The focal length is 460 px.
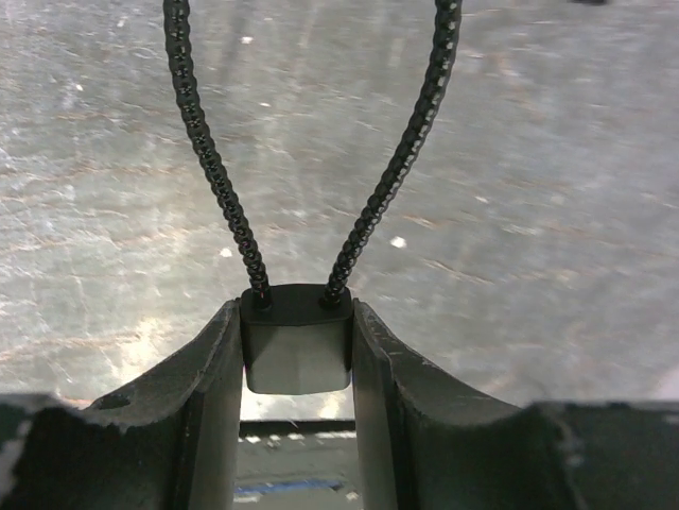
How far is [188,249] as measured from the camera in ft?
0.696

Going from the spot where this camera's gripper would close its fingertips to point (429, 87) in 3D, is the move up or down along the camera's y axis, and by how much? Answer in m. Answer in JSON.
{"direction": "up", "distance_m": 0.059}

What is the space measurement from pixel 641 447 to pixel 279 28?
179 mm

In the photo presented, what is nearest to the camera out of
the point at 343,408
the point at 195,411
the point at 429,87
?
the point at 195,411

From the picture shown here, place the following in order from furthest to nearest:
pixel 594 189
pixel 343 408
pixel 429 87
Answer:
pixel 343 408 > pixel 594 189 > pixel 429 87

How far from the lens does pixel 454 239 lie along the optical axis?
11.03 inches

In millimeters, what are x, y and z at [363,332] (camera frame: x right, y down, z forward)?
(6, 19, 116)

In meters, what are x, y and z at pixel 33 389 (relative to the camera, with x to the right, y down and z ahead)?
(-0.156, 0.068, 0.220)

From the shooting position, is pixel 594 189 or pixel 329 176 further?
pixel 594 189

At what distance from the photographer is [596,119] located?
0.270 metres

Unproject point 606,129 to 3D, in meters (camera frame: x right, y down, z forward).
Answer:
(0.154, -0.073, 0.278)

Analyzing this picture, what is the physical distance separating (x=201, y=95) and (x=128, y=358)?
14.2 centimetres

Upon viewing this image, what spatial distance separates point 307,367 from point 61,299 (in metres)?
0.133

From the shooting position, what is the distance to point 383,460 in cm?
8.5

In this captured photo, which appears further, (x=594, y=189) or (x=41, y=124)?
(x=594, y=189)

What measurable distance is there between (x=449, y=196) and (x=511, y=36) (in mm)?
82

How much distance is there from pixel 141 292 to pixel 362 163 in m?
0.124

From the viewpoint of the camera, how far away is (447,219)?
0.268m

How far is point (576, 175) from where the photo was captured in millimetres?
291

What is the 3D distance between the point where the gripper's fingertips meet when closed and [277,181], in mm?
83

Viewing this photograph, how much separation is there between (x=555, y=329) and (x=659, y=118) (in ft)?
0.572

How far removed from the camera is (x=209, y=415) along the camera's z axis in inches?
3.15

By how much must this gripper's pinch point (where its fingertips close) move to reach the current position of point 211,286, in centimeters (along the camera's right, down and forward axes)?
(-5.2, -0.3, 8.0)

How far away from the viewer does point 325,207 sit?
0.230 meters

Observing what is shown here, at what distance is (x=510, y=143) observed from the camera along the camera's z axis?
0.836 ft

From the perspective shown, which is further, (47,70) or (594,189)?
(594,189)

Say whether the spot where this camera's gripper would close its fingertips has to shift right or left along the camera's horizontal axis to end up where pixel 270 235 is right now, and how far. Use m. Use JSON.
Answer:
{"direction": "left", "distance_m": 0.021}
